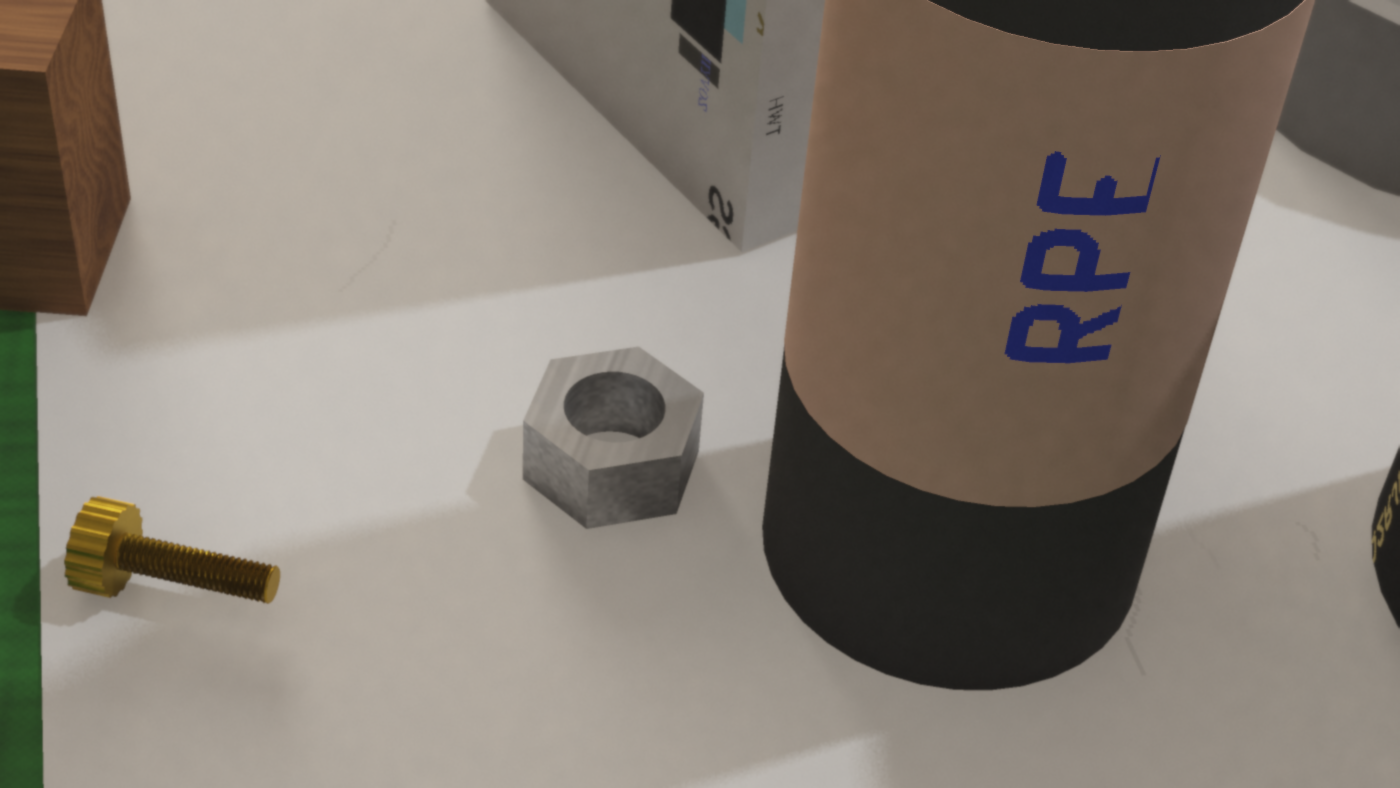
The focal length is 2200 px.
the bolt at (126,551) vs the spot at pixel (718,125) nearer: bolt at (126,551)
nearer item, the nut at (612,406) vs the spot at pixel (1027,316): spot at pixel (1027,316)
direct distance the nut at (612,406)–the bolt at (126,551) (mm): 81
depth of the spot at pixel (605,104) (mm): 423
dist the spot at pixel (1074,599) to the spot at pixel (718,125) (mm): 116
